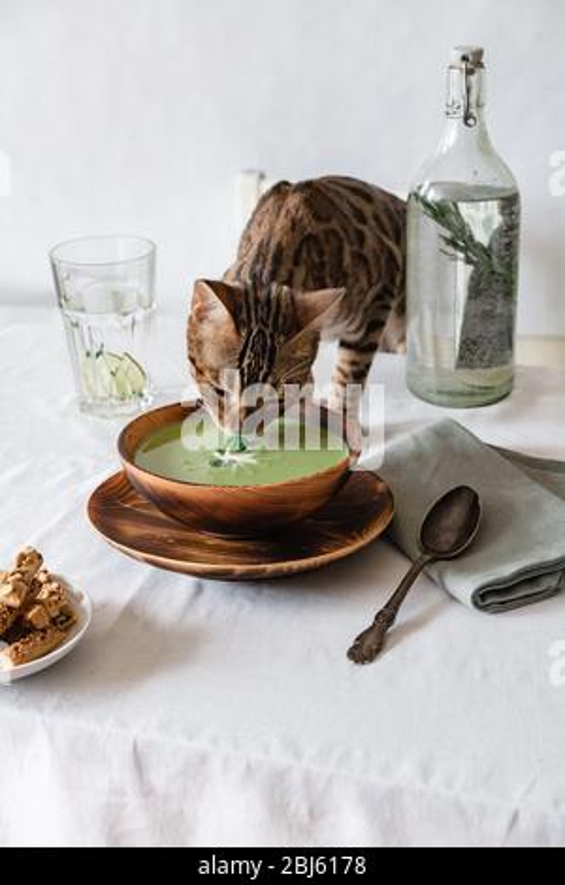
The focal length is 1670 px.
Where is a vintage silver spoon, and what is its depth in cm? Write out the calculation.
Position in the image: (434, 547)
Endpoints: (355, 661), (473, 492)
Apparent size = sqrt((473 - 355)**2 + (661 - 492)**2) = 206 px
Actual size ~ 14.6 cm
Depth = focal length * actual size / apparent size = 1670 * 14.6 / 206 = 118.4 cm
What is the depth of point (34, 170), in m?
1.937
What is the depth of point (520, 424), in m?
1.414
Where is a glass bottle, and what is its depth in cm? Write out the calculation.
Position in the image: (464, 255)
Endpoints: (460, 405), (468, 48)
Apparent size = sqrt((468 - 460)**2 + (405 - 48)**2) = 357 px
Actual size ~ 30.7 cm
Depth = focal length * actual size / apparent size = 1670 * 30.7 / 357 = 143.6 cm
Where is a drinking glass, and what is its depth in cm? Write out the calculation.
Position in the image: (108, 319)
Endpoints: (100, 238), (115, 415)
Apparent size = sqrt((115 - 100)**2 + (415 - 238)**2) = 178 px
Actual size ~ 15.6 cm
Depth = focal length * actual size / apparent size = 1670 * 15.6 / 178 = 146.4 cm
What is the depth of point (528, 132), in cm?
177.2
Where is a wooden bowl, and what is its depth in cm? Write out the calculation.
Position in the image: (236, 498)
Endpoints: (127, 475), (339, 486)
Apparent size = sqrt((339 - 127)**2 + (486 - 475)**2) = 212 px
Actual size ~ 14.4 cm
Depth = focal length * actual size / apparent size = 1670 * 14.4 / 212 = 113.4 cm
